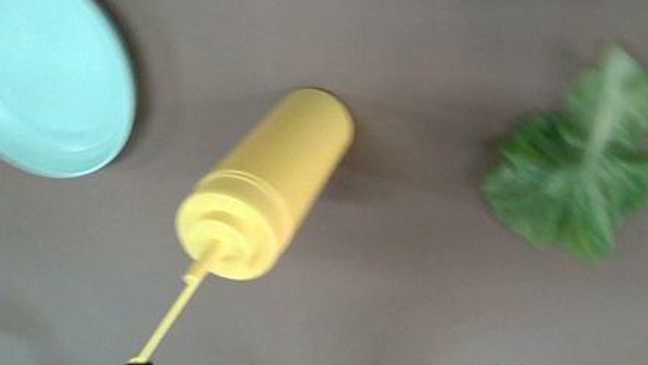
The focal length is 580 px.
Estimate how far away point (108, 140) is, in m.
0.505
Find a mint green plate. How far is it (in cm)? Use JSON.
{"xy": [24, 57], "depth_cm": 49.4}
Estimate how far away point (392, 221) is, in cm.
49.4
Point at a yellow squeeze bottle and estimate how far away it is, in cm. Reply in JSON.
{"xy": [240, 215], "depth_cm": 31.5}
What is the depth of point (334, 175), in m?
0.486
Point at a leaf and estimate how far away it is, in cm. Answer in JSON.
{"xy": [574, 174], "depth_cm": 41.5}
